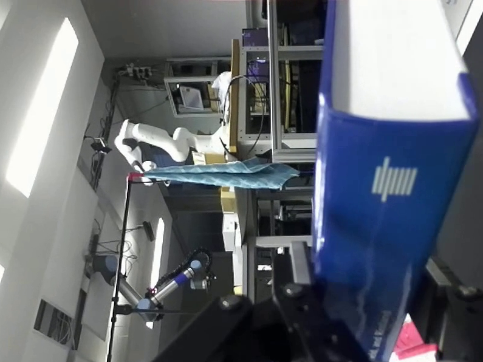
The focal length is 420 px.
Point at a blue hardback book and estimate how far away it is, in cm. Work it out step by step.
Location: (397, 111)
Endpoints: (316, 176), (456, 183)
Size in pixels = √((456 - 316)² + (183 - 176)²) = 140 px
True size ≈ 3.4 cm
Distance = focal length · true size / size in pixels = 420 · 3.4 / 140 = 10.2 cm
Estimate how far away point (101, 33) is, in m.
4.092
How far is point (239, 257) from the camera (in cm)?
348.5
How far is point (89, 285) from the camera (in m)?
3.819
